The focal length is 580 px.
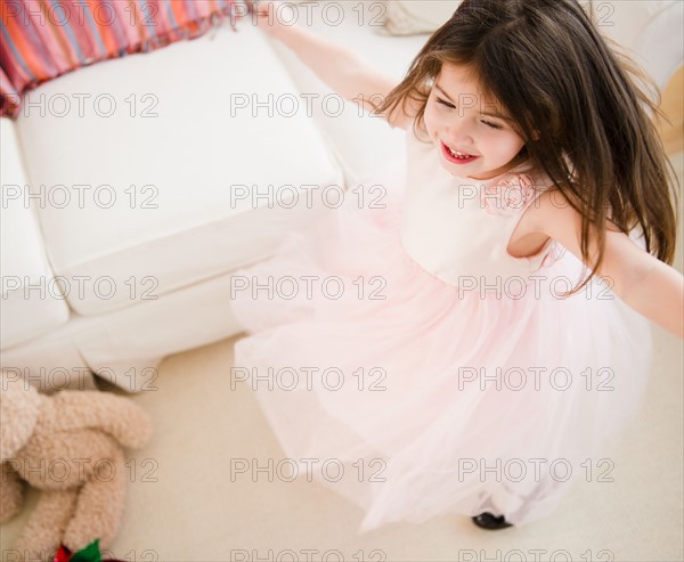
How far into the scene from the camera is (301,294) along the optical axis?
1059mm

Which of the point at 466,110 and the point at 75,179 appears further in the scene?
the point at 75,179

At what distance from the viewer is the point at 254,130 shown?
116 cm

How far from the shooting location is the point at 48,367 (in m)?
1.20

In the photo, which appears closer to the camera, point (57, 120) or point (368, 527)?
point (368, 527)

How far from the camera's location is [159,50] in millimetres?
1318

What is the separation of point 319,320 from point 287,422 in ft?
0.64

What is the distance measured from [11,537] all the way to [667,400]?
1.40 m

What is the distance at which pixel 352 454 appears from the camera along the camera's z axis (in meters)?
0.96

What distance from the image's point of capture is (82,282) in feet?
3.53

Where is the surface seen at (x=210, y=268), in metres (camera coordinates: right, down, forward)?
(-0.26, -0.03, 1.15)

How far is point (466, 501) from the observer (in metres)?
1.02

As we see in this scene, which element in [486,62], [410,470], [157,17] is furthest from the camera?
[157,17]

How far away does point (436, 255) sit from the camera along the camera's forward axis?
2.88 feet

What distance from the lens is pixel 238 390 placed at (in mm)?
1344

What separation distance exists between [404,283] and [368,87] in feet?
1.12

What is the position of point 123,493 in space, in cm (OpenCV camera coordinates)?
(-45, 43, 118)

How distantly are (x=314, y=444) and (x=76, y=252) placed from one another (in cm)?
55

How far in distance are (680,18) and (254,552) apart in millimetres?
1310

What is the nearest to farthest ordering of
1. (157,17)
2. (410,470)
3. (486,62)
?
(486,62)
(410,470)
(157,17)

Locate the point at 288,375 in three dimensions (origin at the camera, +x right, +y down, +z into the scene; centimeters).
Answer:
(-9, 17, 102)

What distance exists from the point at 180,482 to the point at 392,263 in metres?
0.68

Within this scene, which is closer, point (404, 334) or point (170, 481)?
point (404, 334)
